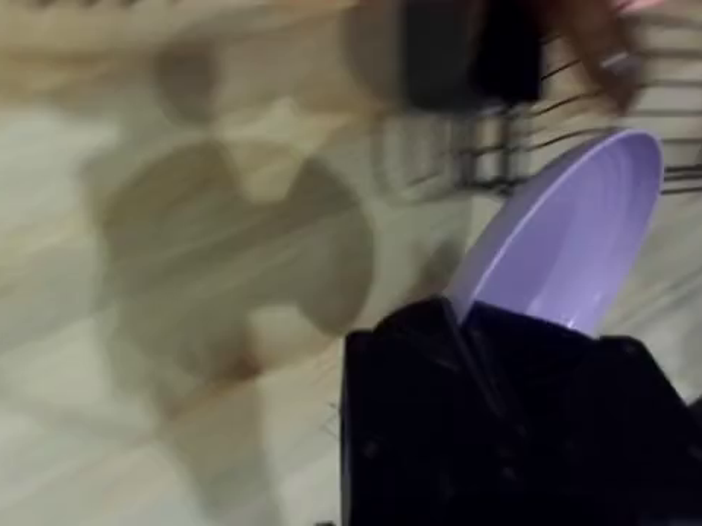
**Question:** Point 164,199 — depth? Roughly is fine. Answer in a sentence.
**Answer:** The depth of point 164,199 is 0.36 m.

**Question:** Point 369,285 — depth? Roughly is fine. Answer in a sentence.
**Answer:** The depth of point 369,285 is 0.44 m.

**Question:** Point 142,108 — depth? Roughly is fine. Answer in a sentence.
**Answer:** The depth of point 142,108 is 0.34 m.

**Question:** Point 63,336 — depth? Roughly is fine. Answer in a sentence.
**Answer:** The depth of point 63,336 is 0.34 m.

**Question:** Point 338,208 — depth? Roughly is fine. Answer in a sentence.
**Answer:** The depth of point 338,208 is 0.41 m.

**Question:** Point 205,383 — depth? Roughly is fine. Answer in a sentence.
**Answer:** The depth of point 205,383 is 0.39 m.

